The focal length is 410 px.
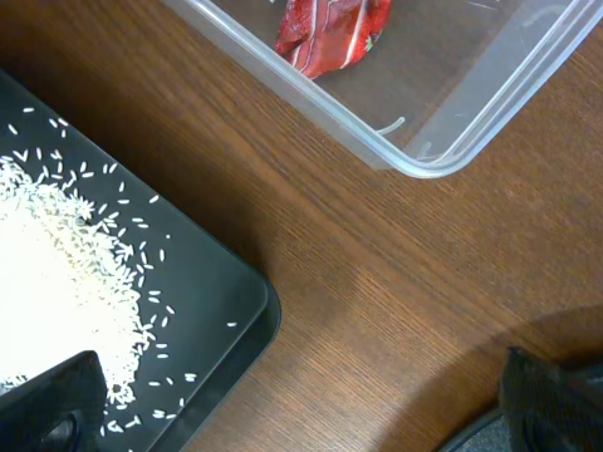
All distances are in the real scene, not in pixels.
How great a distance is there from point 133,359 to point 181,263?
6.5 centimetres

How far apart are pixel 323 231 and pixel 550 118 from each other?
0.511 feet

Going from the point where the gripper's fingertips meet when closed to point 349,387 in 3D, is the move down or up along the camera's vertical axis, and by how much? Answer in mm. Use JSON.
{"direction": "down", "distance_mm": 66}

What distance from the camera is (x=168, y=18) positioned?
243mm

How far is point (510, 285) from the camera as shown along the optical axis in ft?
0.820

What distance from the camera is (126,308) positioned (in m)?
0.243

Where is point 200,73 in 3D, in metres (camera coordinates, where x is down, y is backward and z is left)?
(-0.091, -0.244, 0.060)

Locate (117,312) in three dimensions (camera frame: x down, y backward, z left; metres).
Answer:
(0.051, -0.243, 0.110)

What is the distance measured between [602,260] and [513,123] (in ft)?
0.336

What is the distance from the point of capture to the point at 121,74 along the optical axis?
24.4 centimetres

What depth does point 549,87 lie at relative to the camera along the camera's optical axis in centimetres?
24.6

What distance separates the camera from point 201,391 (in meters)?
0.244

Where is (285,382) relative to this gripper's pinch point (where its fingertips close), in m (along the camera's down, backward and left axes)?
(0.063, -0.156, 0.010)

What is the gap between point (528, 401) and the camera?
0.083m

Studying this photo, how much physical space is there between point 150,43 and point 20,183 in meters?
0.113

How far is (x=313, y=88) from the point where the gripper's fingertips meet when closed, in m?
0.100

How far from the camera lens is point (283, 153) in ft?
0.807

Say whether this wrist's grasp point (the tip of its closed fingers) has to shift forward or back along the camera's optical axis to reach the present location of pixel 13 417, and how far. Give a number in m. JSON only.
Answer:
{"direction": "back", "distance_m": 0.028}

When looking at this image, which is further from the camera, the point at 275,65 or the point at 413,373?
the point at 413,373

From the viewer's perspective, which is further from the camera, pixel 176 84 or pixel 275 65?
pixel 176 84

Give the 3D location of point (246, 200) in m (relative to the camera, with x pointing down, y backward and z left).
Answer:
(-0.015, -0.247, 0.033)

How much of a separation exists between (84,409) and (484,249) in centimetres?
22.8

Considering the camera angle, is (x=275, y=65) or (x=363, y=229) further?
(x=363, y=229)

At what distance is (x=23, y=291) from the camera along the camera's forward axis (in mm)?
242

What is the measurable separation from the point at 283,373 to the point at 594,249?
0.208 meters
